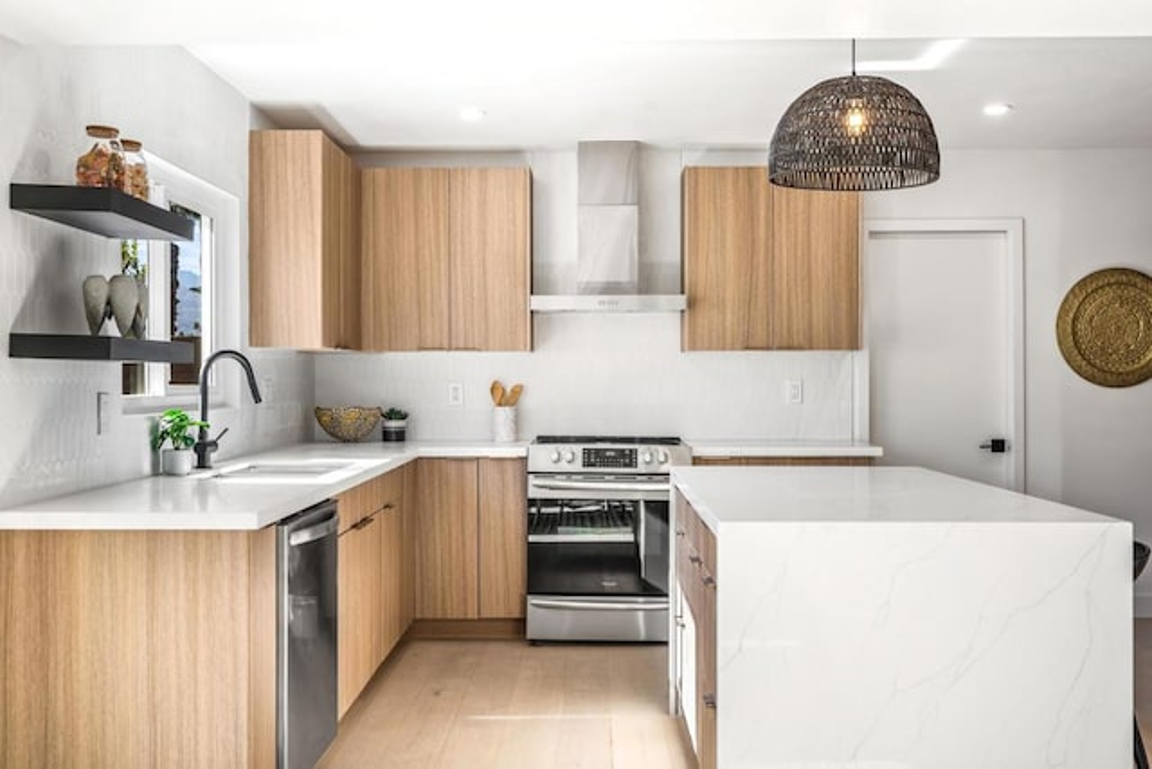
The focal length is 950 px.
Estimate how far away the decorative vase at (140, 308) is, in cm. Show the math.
Edges: (142, 277), (139, 338)
True size ~ 17.0 cm
Size in the image = sqrt((142 - 139)**2 + (338 - 277)**2) = 61 px
Depth = focal length * true size / size in the image = 950 * 17.0 / 61 = 264.8 cm
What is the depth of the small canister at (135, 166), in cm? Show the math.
Edges: (133, 139), (138, 198)
True size ~ 16.0 cm
Size in the image = sqrt((138 - 133)**2 + (198 - 139)**2) = 59 px
Depth = focal length * true size / size in the image = 950 * 16.0 / 59 = 257.6 cm
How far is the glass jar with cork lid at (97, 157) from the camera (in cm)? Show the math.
Edges: (99, 124), (99, 187)
True size ~ 16.3 cm
Size in the image = 187 - 124 = 63 px
Depth = focal length * true size / size in the image = 950 * 16.3 / 63 = 245.8 cm
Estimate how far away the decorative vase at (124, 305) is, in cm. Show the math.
Edges: (124, 274), (124, 336)
True size ~ 17.0 cm
Size in the image = 336 - 274 = 62 px
Depth = focal length * true size / size in the image = 950 * 17.0 / 62 = 260.5 cm
